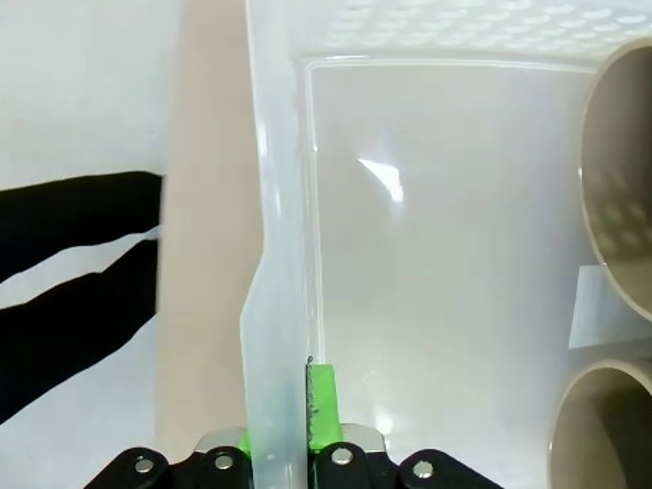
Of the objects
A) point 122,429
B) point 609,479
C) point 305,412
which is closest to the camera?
point 305,412

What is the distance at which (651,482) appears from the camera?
0.557ft

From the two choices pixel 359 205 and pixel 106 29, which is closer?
pixel 359 205

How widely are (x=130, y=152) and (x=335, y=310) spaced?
48.59 inches

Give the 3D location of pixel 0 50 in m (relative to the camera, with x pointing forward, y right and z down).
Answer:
(1.404, -1.067, -0.662)

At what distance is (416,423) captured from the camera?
253 millimetres

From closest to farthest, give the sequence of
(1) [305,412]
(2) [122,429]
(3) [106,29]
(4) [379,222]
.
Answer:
(1) [305,412]
(4) [379,222]
(3) [106,29]
(2) [122,429]

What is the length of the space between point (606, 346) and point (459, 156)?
0.400 ft

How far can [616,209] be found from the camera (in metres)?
0.180

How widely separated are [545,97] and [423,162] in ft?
0.219

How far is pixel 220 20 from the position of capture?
268 millimetres

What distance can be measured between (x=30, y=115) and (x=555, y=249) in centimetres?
161.3

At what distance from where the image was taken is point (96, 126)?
1.341m

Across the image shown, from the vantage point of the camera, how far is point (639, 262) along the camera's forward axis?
0.568 ft

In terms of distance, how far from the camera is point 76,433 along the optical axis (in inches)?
62.61

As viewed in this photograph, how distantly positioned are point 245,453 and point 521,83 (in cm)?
19.9

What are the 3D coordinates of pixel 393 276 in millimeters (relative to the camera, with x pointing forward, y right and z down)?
(244, 32, 15)

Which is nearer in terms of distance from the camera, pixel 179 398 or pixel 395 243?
pixel 395 243

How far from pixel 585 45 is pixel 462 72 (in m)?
0.059

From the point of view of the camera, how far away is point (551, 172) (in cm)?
22.8

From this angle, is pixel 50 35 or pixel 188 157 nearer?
pixel 188 157

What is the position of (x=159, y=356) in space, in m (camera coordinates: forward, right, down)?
(0.328, -0.110, 0.075)

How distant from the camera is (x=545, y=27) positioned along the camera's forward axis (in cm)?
17.8
